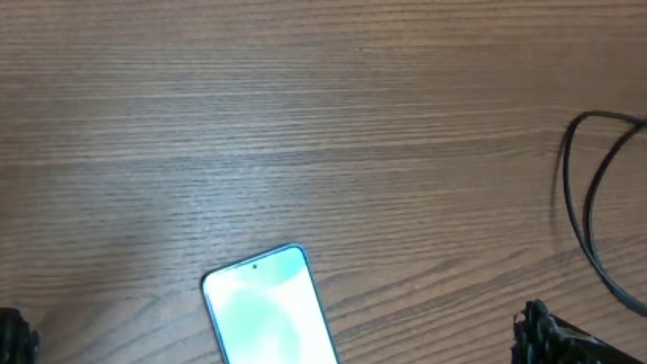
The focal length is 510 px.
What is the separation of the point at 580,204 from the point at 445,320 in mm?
179

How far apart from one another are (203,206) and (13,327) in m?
0.26

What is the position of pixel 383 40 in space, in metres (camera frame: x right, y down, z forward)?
(0.049, -0.117, 0.419)

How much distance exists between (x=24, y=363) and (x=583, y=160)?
0.50 m

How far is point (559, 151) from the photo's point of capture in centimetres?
48.5

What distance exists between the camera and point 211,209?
349mm

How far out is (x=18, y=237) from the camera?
29.8 cm

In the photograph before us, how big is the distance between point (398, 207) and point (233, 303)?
0.15m

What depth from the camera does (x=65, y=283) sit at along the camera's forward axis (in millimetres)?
307

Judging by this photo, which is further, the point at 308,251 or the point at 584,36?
the point at 584,36

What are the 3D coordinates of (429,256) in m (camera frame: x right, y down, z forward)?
(0.083, 0.059, 0.418)

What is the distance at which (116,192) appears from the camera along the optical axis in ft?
1.06

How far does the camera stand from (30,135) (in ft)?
1.00

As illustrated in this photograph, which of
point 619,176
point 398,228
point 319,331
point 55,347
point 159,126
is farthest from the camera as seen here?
point 619,176

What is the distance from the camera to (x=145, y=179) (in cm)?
33.2

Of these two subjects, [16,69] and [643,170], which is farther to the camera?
[643,170]

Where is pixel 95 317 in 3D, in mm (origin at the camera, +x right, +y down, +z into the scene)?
(-144, 85, 313)

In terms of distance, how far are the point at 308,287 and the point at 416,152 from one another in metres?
0.14

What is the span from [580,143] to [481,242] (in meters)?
0.15

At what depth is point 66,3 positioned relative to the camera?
321 mm

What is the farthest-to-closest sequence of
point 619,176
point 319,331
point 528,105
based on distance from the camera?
point 619,176
point 528,105
point 319,331

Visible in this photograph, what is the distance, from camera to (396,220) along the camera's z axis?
16.07 inches

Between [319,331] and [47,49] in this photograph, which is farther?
[319,331]
